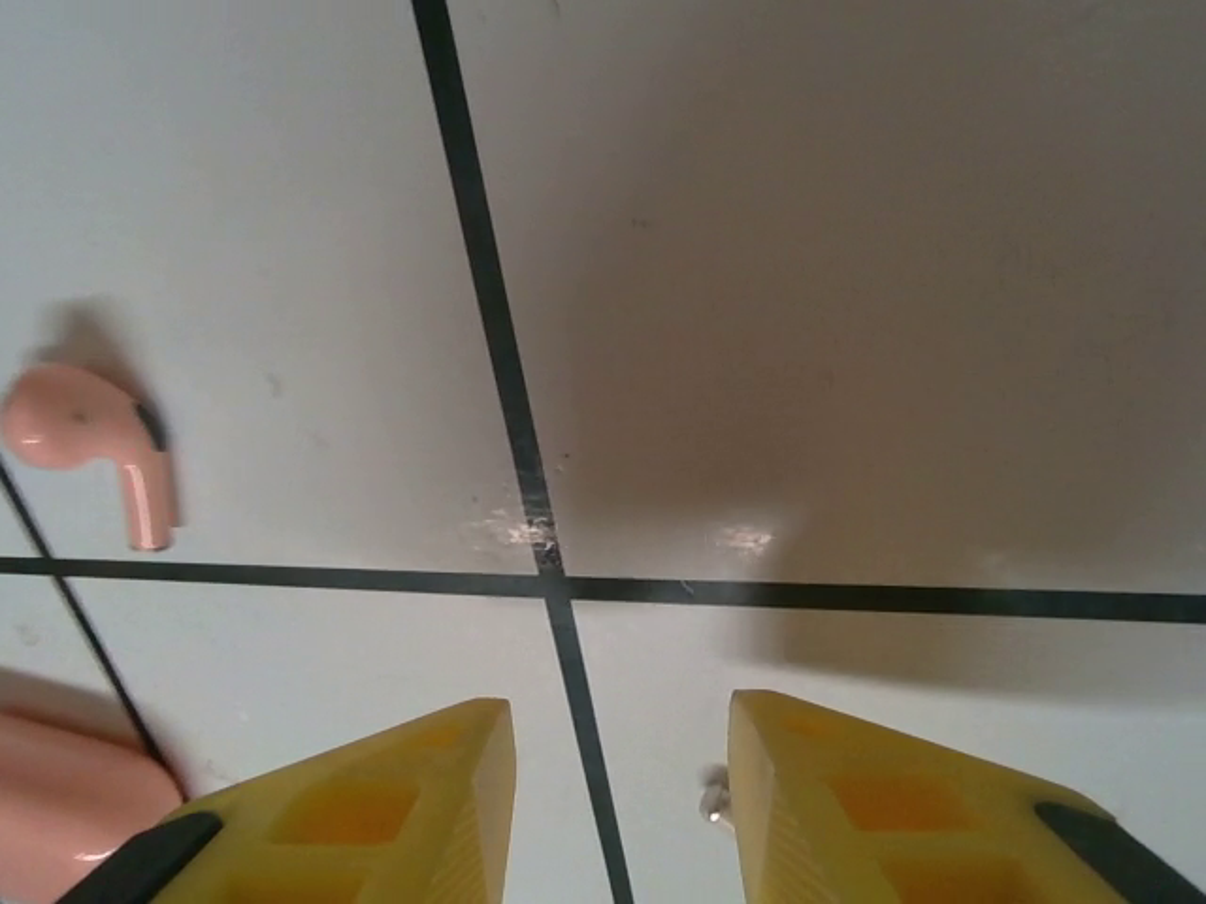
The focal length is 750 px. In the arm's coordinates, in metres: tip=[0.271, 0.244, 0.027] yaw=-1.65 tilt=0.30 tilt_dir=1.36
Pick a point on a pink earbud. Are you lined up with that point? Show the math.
Pink earbud: pixel (95, 443)
Spot straight below the gripper: (649, 657)
Error right in the picture ≈ -0.080 m
Error up in the picture ≈ 0.030 m
Picture right, in the arm's axes = (cos(yaw), sin(yaw)) = (cos(-1.65), sin(-1.65)) = (-0.079, -0.997)
Picture up, in the arm's axes = (-sin(yaw), cos(yaw)) = (0.997, -0.079)
Move = error right × picture right + error up × picture up = -0.080 × (-0.079, -0.997) + 0.030 × (0.997, -0.079) = (0.036, 0.077) m
New position = tip + move = (0.271, 0.244) + (0.036, 0.077) = (0.307, 0.321) m
Length of the move = √(0.036² + 0.077²) = 0.085 m
Lined up (within 0.02 m)? 0.085 ≥ 0.02, so no
